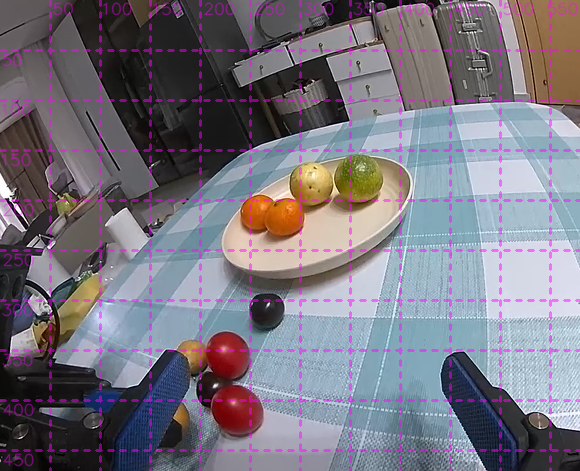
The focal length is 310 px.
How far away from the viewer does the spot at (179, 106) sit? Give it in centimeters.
210.2 centimeters
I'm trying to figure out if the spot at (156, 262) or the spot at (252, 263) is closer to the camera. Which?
The spot at (252, 263)
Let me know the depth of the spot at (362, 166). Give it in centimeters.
28.0 centimeters
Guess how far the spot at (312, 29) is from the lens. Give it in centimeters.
156.6 centimeters
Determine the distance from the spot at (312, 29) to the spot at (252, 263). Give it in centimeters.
182.4 centimeters
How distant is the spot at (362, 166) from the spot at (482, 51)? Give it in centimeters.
150.3 centimeters
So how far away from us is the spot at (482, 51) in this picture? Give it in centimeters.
111.6 centimeters
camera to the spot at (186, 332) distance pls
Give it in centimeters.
25.8 centimeters
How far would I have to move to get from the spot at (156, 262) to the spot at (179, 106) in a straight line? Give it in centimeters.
208.6 centimeters
